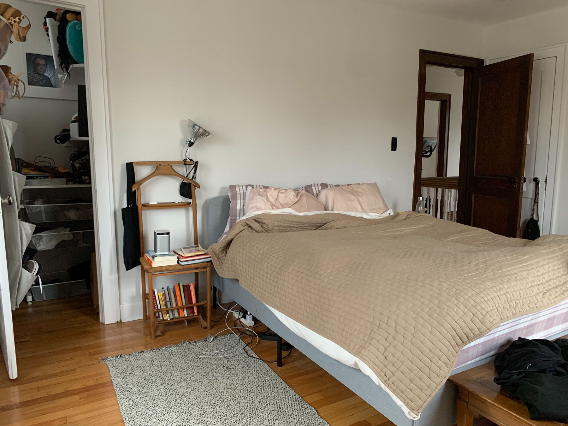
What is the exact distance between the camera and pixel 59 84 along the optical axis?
3924 mm

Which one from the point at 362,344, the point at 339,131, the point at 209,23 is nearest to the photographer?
the point at 362,344

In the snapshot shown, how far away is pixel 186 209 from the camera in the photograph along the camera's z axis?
3.17 metres

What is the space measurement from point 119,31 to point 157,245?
1447 millimetres

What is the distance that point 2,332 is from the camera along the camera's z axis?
232 centimetres

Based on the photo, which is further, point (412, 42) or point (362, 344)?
point (412, 42)

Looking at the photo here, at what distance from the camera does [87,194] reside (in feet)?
12.7

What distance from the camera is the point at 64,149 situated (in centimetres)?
402

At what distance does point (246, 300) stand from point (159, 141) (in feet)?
4.33

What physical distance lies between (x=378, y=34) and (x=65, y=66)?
2635mm

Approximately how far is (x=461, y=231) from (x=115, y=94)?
2.44 metres

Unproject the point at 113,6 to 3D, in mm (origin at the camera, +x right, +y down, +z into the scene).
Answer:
(-1117, -1351, 2738)

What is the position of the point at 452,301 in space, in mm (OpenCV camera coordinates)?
(585, 308, 1451)

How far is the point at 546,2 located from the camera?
3.65 metres

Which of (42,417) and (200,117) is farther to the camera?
(200,117)

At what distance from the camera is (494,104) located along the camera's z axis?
411 cm

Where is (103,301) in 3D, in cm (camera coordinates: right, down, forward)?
(-126, 62, 292)

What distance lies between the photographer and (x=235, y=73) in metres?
3.19

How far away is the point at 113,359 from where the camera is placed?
2.41m

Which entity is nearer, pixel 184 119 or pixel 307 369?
pixel 307 369

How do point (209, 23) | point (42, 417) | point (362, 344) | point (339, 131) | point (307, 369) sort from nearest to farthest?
point (362, 344), point (42, 417), point (307, 369), point (209, 23), point (339, 131)

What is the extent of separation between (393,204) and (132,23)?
9.01 feet

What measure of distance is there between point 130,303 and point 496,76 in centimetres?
389
